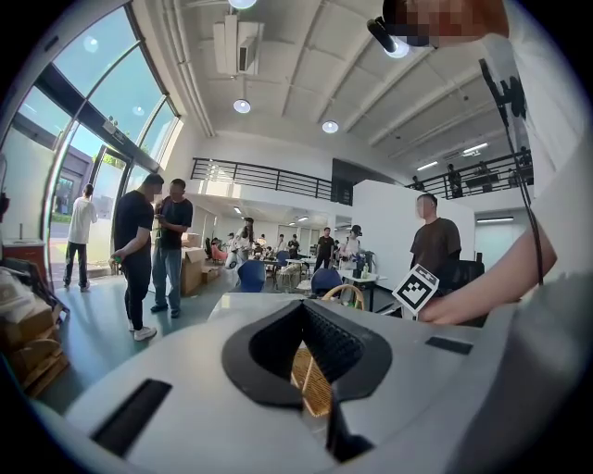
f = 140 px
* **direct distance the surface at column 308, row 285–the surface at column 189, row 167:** 5.15 metres
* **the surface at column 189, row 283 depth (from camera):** 2.15 metres
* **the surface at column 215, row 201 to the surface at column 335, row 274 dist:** 5.34 metres
